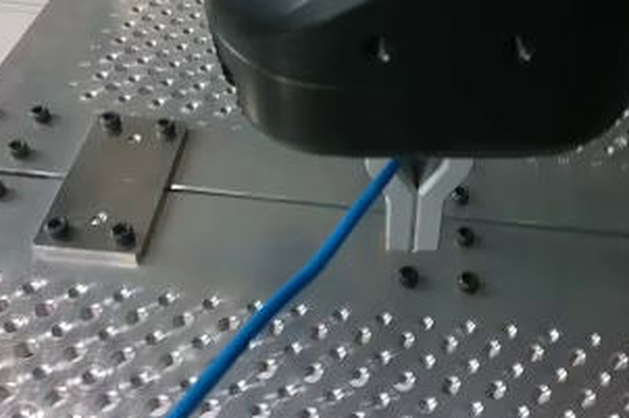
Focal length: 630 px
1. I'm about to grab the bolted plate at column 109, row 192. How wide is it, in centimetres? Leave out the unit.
5.4
